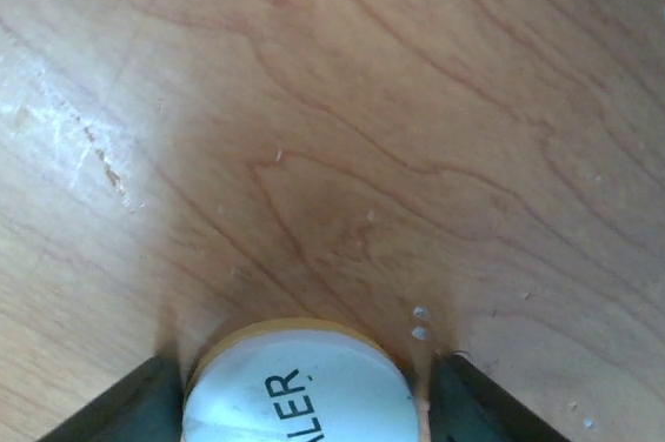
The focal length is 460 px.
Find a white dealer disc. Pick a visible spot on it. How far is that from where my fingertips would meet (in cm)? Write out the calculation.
Where the fingertips would meet: at (304, 380), depth ~ 9.5 cm
White dealer disc: at (297, 414), depth ~ 8.8 cm
Ahead = object depth - fingertip depth = 8.8 - 9.5 = -0.7 cm
Right of the fingertips ~ -0.2 cm
Down from the fingertips ~ 0.4 cm
Straight-line distance = sqrt(ahead**2 + right**2 + down**2) = sqrt((-0.7)**2 + (-0.2)**2 + 0.4**2) = 0.8 cm
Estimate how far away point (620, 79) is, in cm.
7.1
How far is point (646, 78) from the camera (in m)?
0.071
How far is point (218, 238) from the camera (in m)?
0.083
